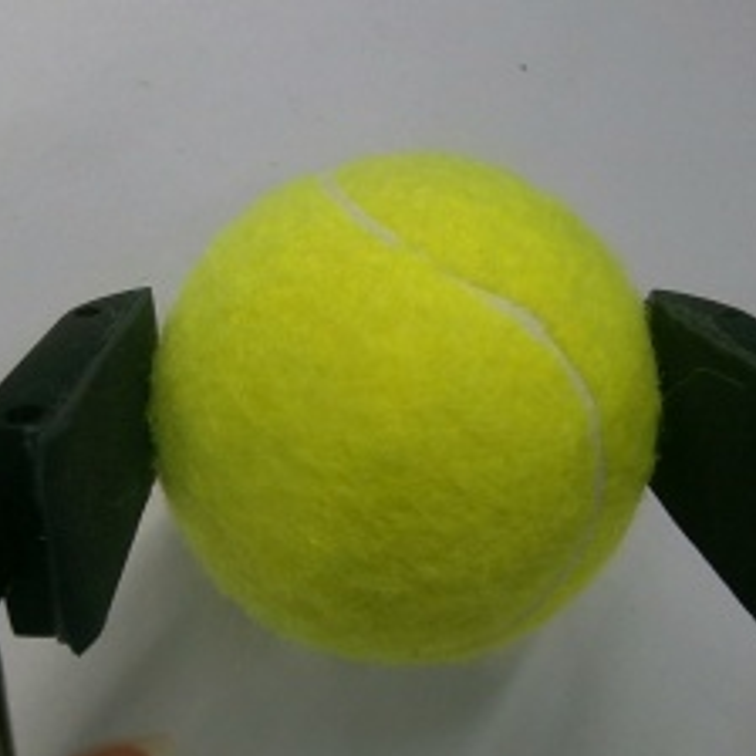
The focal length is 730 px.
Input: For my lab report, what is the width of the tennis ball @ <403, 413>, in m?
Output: 0.066 meters.
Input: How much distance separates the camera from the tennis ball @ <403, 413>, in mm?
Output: 80 millimeters.
